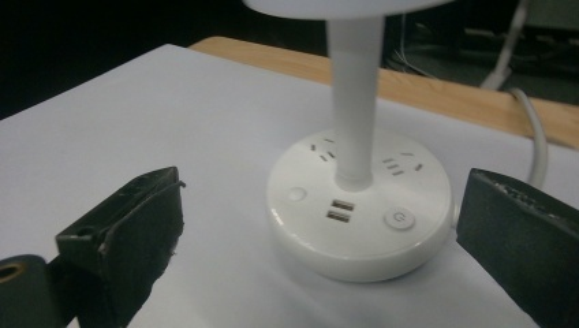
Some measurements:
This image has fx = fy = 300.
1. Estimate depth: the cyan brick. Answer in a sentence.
I don't see the cyan brick anywhere in the frame.
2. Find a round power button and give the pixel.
(399, 220)
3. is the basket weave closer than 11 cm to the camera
I can't spot any basket weave.
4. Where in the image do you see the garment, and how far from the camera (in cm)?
I can't see the garment here.
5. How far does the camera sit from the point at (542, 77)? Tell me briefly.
The scene depth at the point at (542, 77) is 138.6 cm.
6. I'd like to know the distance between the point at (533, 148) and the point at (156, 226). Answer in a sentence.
The 3D distance between the point at (533, 148) and the point at (156, 226) comes to 27.3 cm.
